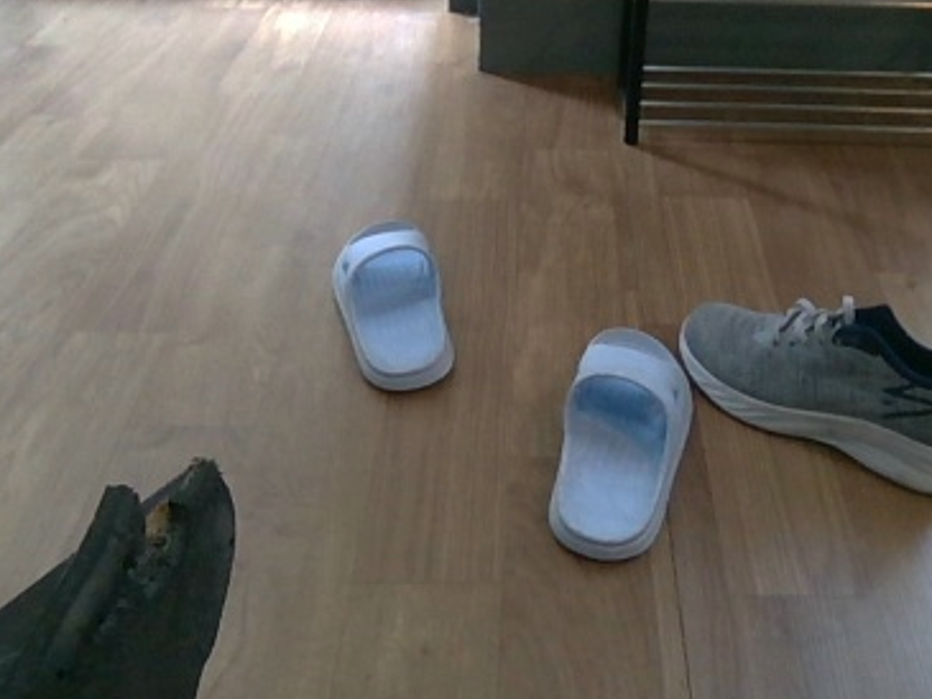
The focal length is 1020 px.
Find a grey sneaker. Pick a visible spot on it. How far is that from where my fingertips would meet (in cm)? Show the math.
Where the fingertips would meet: pixel (634, 493), depth: about 10.2 cm
Grey sneaker: pixel (843, 381), depth: about 80.4 cm
Ahead = object depth - fingertip depth = 80.4 - 10.2 = 70.2 cm
Right of the fingertips: about 22.7 cm
Down from the fingertips: about 5.9 cm
Distance = sqrt(ahead^2 + right^2 + down^2) = sqrt(70.2^2 + 22.7^2 + 5.9^2) = 74.0 cm
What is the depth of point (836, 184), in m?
1.196
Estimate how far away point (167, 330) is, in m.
0.935
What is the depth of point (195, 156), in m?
1.251
